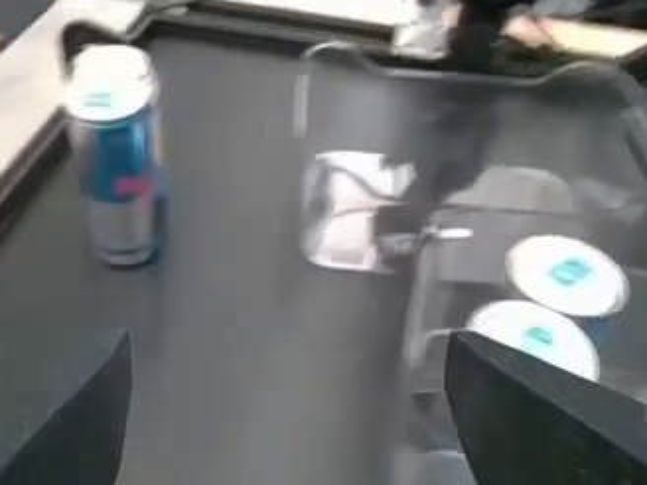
Q: Give me the depth of the surface at (482, 215).
[A] 121 mm
[B] 260 mm
[C] 560 mm
[D] 1206 mm
A: C
Q: Seen from the camera, which is farther off, the surface at (470, 158) or the surface at (227, 255)?
[A] the surface at (470, 158)
[B] the surface at (227, 255)
A: A
Q: The surface at (517, 146): less than 1000 mm from camera?
[A] Yes
[B] No
A: A
Q: the depth at the surface at (135, 251)?
[A] 472 mm
[B] 815 mm
[C] 273 mm
A: A
Q: Any idea how far the surface at (227, 255) is from the surface at (470, 158)?
[A] 146 mm
[B] 258 mm
A: B
